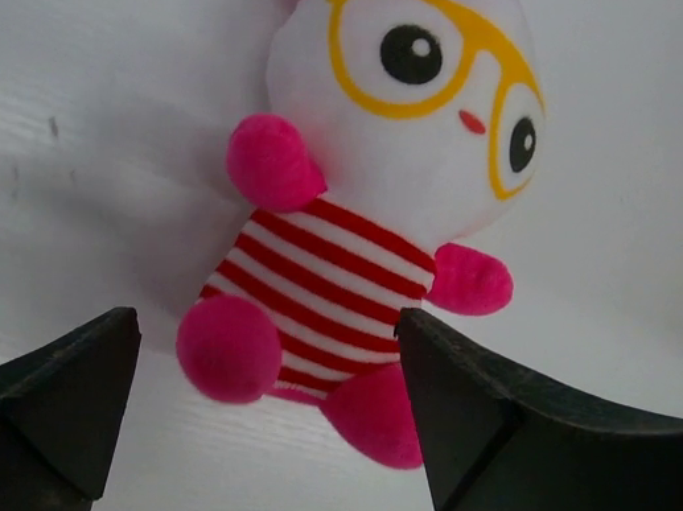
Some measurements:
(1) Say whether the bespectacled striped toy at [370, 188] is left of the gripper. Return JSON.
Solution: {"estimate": false}
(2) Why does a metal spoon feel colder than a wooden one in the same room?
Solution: Metal conducts heat away from your hand faster than wood does.
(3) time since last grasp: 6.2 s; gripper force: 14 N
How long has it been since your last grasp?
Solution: It has been 6.2 s since the last grasp.
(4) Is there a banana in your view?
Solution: No, there is no banana in view.
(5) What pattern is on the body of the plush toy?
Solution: Its body has red and white stripes.
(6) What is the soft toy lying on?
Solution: A pale, whitish surface.
